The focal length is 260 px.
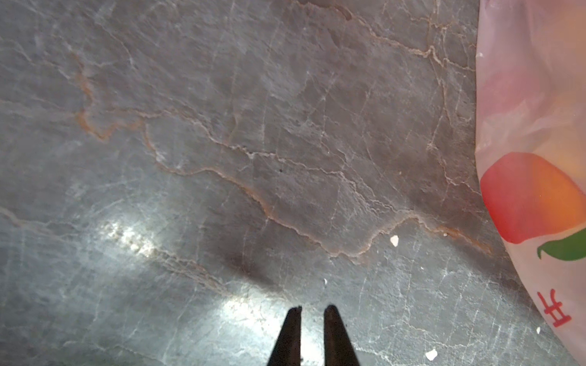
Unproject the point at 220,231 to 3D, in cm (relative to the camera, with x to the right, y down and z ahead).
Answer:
(-3.5, 2.2, 13.2)

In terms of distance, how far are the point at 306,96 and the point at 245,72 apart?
0.106ft

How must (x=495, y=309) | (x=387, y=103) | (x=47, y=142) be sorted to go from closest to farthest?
(x=47, y=142) → (x=387, y=103) → (x=495, y=309)

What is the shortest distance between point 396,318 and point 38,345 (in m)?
0.175

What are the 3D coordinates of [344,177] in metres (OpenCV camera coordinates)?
(0.029, -0.003, 0.145)

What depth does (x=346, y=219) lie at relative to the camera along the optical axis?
0.147 meters

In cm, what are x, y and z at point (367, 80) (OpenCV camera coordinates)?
(4.2, -5.4, 14.3)

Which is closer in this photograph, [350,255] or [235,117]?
[235,117]

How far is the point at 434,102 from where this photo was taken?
154mm

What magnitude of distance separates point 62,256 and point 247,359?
0.095m

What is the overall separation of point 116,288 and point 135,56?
9.6 cm

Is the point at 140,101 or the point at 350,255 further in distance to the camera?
the point at 350,255

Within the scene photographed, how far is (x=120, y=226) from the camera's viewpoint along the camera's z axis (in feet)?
0.402

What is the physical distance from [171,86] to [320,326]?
0.453 ft

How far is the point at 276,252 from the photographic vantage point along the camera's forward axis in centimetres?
13.9

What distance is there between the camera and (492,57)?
0.520ft

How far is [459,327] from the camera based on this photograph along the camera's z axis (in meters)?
0.173

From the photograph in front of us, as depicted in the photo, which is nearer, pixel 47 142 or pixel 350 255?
pixel 47 142

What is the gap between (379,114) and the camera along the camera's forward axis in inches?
5.75

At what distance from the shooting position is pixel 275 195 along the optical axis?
13.7 cm

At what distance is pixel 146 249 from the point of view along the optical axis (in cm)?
12.6

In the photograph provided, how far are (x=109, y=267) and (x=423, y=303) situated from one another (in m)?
0.173

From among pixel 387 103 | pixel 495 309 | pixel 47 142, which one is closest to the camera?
pixel 47 142
